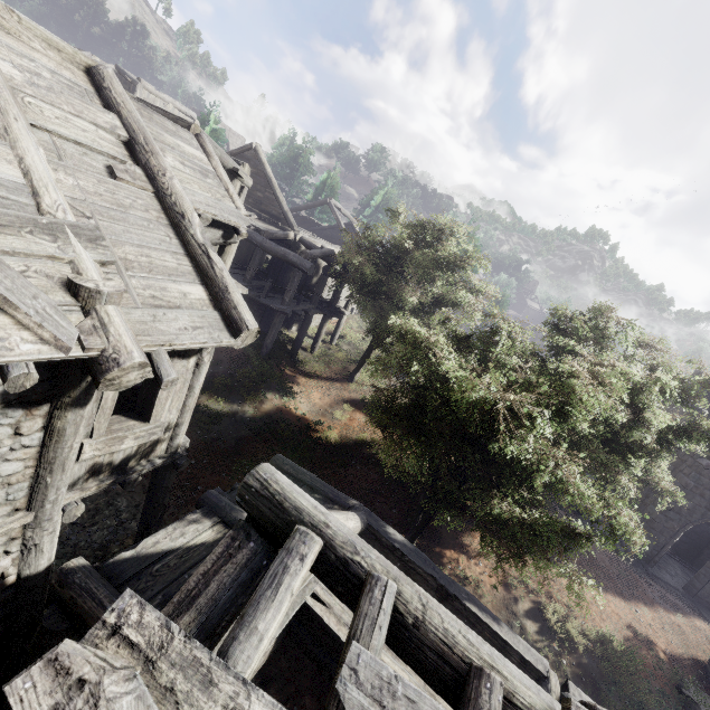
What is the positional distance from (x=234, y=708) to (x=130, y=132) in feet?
27.2

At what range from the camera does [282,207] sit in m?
19.0

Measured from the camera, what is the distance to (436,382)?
8568 mm

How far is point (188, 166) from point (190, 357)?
15.3 ft

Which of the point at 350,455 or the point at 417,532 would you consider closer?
the point at 417,532

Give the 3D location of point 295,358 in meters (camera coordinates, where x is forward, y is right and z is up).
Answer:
(19.91, -3.29, -0.17)

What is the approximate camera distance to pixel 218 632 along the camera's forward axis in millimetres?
2651

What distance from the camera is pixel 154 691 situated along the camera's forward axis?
1.79 m

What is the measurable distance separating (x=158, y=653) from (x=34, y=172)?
558 centimetres

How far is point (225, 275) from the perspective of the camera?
621 centimetres

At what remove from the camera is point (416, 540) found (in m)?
10.7

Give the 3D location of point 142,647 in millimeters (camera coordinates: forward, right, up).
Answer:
(1888, -1117, -1540)

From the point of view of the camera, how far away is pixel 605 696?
9.49m

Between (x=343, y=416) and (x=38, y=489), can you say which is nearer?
(x=38, y=489)

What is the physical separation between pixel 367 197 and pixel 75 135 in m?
45.7

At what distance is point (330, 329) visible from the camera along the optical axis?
2583 centimetres

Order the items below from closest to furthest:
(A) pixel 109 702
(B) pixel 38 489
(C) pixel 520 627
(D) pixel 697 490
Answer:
(A) pixel 109 702, (B) pixel 38 489, (C) pixel 520 627, (D) pixel 697 490

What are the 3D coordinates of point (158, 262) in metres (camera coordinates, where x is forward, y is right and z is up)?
(5.54, -3.04, 1.44)

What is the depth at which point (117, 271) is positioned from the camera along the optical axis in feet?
15.9

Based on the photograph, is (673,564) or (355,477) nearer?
(355,477)

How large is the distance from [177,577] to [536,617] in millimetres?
10642

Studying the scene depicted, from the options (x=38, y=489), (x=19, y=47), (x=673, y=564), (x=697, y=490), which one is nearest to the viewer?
(x=38, y=489)

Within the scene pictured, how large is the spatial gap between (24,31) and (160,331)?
5.73 metres
